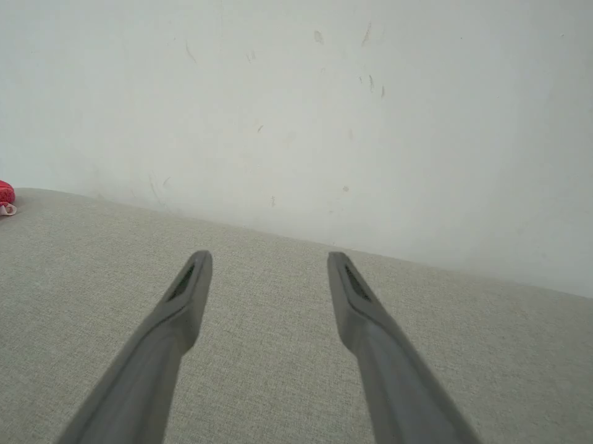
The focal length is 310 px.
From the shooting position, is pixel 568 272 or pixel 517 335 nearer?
pixel 517 335

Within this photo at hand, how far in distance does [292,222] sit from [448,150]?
27.7 centimetres

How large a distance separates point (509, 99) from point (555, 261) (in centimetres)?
27.1

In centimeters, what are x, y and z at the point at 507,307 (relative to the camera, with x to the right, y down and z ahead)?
(23.7, 9.7, 36.0)

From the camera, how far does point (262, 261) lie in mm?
378

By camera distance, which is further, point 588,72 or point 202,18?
point 202,18

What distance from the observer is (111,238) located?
382mm

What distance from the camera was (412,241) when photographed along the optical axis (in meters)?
0.537

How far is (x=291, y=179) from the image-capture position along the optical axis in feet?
1.744

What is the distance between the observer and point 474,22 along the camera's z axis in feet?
1.217

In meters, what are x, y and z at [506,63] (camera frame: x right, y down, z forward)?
(0.257, -0.194, 0.384)

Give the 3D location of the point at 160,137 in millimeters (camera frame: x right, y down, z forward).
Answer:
(-258, -161, 554)

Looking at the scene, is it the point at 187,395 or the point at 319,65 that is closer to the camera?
the point at 187,395

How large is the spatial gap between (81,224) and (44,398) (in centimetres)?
27.5

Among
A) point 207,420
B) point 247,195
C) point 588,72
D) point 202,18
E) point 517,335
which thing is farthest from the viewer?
point 247,195

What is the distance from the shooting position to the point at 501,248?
0.507 meters

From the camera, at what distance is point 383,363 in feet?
0.222

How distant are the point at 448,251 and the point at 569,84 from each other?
275mm

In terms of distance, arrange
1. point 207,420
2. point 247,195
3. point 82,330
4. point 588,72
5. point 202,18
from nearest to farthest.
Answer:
point 207,420 < point 82,330 < point 588,72 < point 202,18 < point 247,195

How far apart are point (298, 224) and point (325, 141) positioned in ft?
0.540

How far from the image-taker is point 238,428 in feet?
0.664

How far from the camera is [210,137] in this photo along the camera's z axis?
0.529m

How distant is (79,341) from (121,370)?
238 mm
